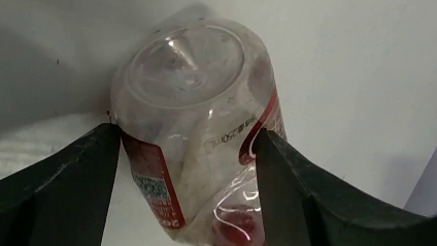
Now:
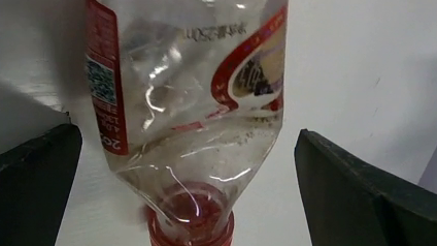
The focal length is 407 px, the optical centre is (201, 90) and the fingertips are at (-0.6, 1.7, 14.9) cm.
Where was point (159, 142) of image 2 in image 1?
[205, 203]
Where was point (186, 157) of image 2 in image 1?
[225, 200]
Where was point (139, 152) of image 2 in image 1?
[194, 219]
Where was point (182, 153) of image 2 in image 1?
[222, 199]
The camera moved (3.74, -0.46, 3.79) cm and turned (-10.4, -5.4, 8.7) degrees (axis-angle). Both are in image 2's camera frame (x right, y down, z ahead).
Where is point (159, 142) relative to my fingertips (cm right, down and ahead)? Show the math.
In image 1: (205, 203)
Lens distortion: small
Corrected for the turn = (205, 203) rotated by (10.4, 5.4, -8.7) degrees = (254, 122)
Disparity in x = 254 - 159 = 95 px
Pixels from centre = 254 - 201 = 53 px
Depth = (focal length * move right - pixels from centre * move ahead) / disparity = (407 * 3.74 - 53 * 3.79) / 95 = (1522.18 - 200.87) / 95 = 1321.31 / 95 = 13.9 cm
Right of the camera = (x - centre x) * depth / focal length = (159 - 201) * 13.9 / 407 = -1.4 cm
Down from the camera = (y - centre y) * depth / focal length = (142 - 90) * 13.9 / 407 = 1.8 cm
From the fingertips = (right, down, depth) - fingertips = (-1.4, 1.8, 13.9) - (-0.6, 1.7, 14.9) = (-0.8, 0.1, -1.0) cm
Is that point where the fingertips would close? yes
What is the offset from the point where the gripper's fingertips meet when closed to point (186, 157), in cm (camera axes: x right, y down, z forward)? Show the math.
In image 1: (225, 200)
Lens distortion: small
Corrected for the turn = (225, 200) rotated by (10.4, 5.4, -8.7) degrees = (273, 117)
Disparity in x = 273 - 186 = 87 px
Pixels from centre = 273 - 201 = 72 px
Depth = (focal length * move right - pixels from centre * move ahead) / disparity = (407 * 3.74 - 72 * 3.79) / 87 = (1522.18 - 272.88) / 87 = 1249.3 / 87 = 14.4 cm
Right of the camera = (x - centre x) * depth / focal length = (186 - 201) * 14.4 / 407 = -0.5 cm
Down from the camera = (y - centre y) * depth / focal length = (157 - 90) * 14.4 / 407 = 2.4 cm
From the fingertips = (right, down, depth) - fingertips = (-0.5, 2.4, 14.4) - (-0.6, 1.7, 14.9) = (0.1, 0.7, -0.5) cm
Is that point where the fingertips would close? yes
